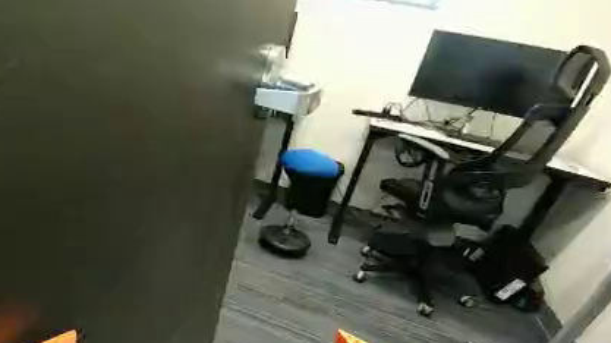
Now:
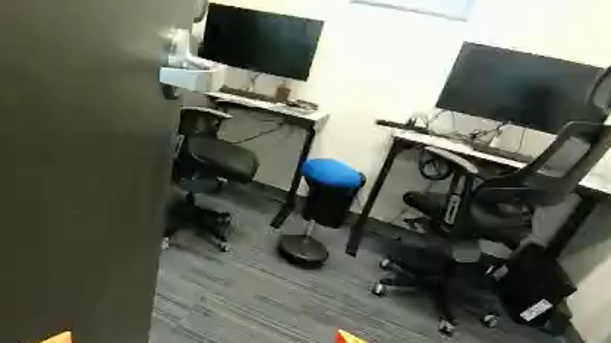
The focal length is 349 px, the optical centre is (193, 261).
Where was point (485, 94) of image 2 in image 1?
[456, 81]
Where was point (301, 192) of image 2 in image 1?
[282, 183]
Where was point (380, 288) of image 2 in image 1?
[361, 274]
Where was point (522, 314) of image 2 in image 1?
[497, 293]
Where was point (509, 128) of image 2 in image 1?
[479, 113]
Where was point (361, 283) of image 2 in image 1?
[342, 271]
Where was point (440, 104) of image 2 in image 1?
[413, 92]
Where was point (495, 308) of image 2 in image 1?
[472, 289]
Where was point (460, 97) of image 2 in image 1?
[432, 84]
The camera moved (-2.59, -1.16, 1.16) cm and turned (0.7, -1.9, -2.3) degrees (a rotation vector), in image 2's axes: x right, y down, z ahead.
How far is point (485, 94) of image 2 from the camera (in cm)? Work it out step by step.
Same point in image 1: (456, 81)
Lens distortion: small
With the camera's turn undone = (456, 81) rotated by (-0.7, 1.9, 2.3) degrees = (480, 93)
Parallax in x = 480 - 485 = -5 px, too small to triangulate
Estimated depth ~ 200.5 cm
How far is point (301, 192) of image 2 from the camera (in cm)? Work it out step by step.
Same point in image 1: (282, 183)
Lens distortion: small
With the camera's turn undone = (282, 183) rotated by (-0.7, 1.9, 2.3) degrees = (297, 191)
Parallax in x = 297 - 301 = -4 px, too small to triangulate
Estimated depth ~ 292.5 cm
